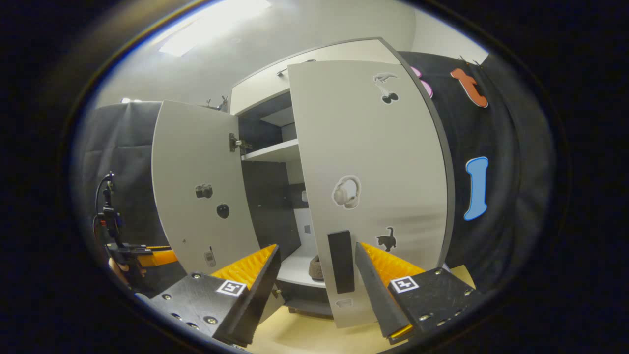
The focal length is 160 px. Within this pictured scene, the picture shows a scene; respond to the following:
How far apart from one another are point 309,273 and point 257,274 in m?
0.410

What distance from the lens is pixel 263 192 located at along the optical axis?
50.1cm

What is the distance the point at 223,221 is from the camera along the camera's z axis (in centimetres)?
32.6

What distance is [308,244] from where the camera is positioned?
662 mm

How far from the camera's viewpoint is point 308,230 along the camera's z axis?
659 mm

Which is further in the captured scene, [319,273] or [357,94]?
[319,273]

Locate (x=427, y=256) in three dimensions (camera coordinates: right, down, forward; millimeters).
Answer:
(240, 186, 241)

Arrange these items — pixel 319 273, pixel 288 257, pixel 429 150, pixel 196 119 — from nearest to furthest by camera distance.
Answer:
pixel 429 150, pixel 196 119, pixel 319 273, pixel 288 257

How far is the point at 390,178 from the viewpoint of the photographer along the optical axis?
0.252 m

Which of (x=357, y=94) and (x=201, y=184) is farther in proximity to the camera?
(x=201, y=184)

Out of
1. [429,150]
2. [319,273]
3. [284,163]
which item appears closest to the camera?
[429,150]

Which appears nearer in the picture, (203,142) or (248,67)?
(203,142)

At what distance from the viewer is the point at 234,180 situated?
387 millimetres

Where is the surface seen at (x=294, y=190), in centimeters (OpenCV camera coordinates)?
(-9.3, 5.1, 66.7)

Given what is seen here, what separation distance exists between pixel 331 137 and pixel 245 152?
0.302m

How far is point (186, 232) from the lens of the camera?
227 mm

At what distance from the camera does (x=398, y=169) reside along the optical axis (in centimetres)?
25.0

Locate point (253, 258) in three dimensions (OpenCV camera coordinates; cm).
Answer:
(-5.2, 7.4, 11.0)

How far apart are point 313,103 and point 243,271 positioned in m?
0.291

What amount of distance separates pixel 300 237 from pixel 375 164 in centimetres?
54.9

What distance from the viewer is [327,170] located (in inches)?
10.32

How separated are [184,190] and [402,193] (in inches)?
16.67

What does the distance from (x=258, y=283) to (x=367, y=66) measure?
0.413m
